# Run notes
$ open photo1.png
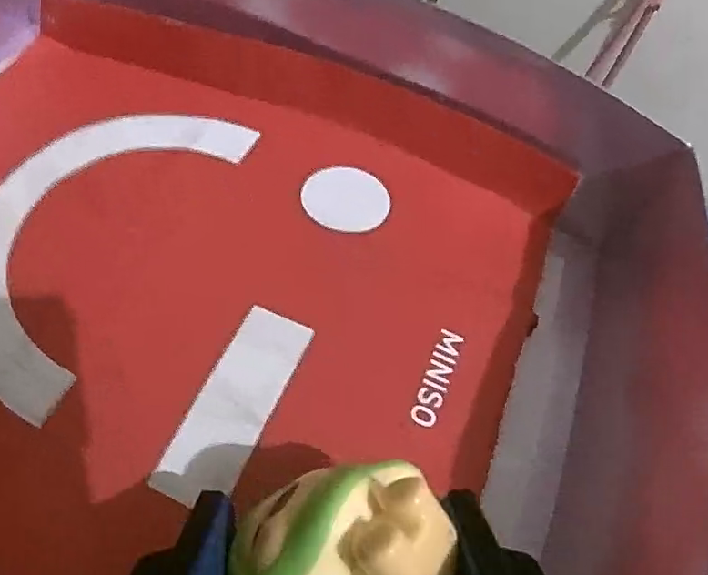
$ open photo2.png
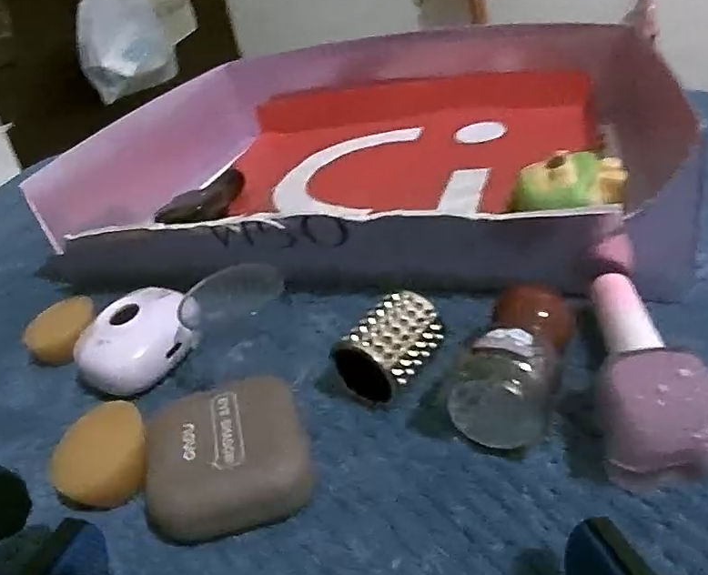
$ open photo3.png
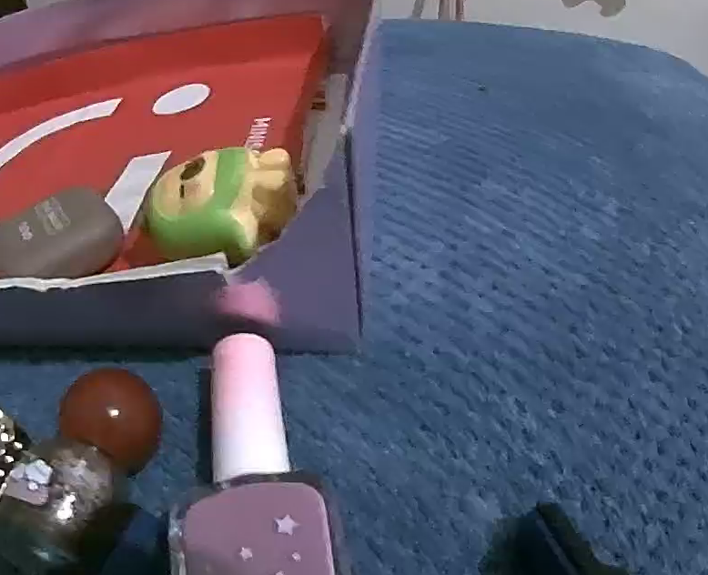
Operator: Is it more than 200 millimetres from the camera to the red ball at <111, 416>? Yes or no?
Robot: No
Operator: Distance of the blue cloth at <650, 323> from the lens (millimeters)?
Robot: 158 millimetres
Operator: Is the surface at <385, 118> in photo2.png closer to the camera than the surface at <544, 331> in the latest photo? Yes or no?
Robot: No
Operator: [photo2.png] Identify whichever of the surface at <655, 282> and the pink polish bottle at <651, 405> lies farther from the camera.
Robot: The surface at <655, 282>
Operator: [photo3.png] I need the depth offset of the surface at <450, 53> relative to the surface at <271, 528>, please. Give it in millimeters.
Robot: 233 millimetres
